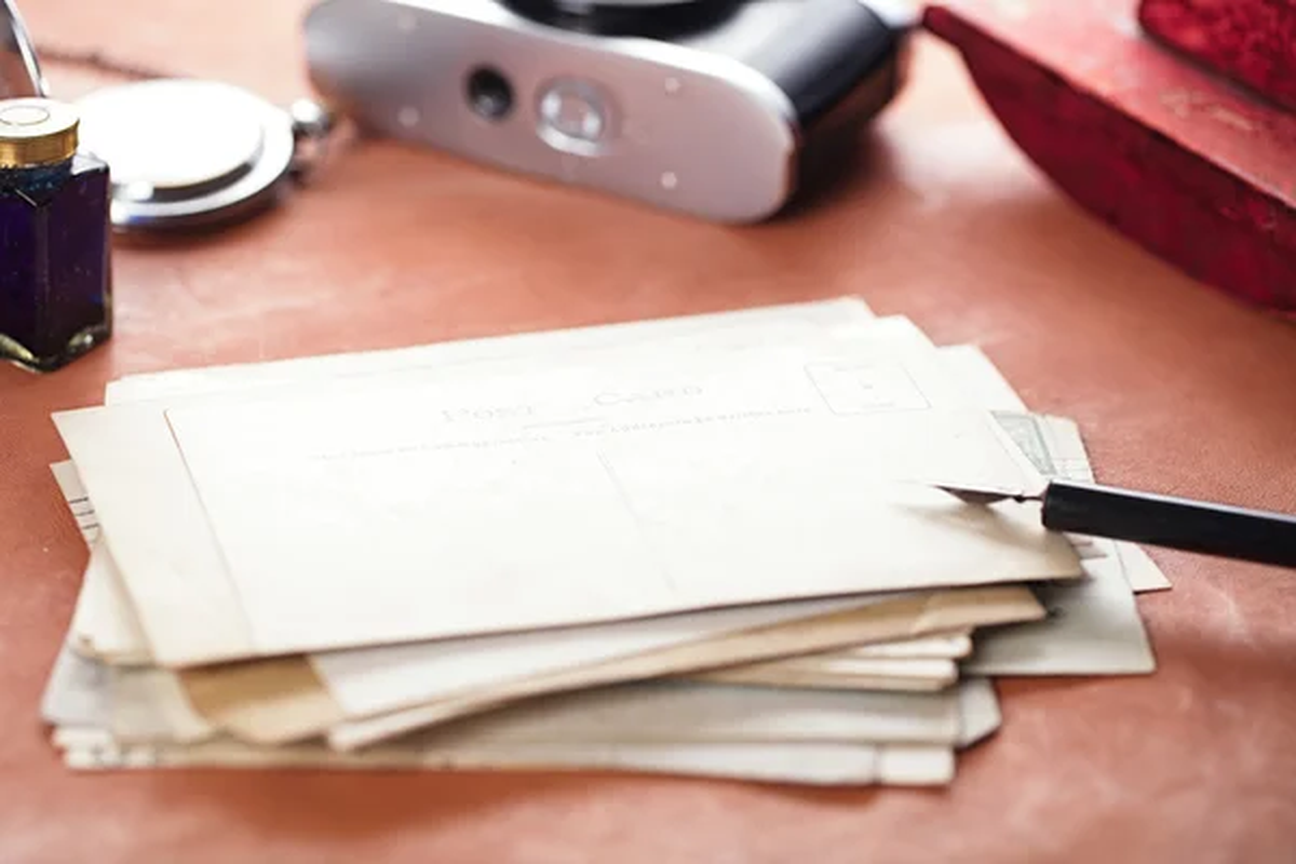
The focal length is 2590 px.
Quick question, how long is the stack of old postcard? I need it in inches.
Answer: 6.6 inches
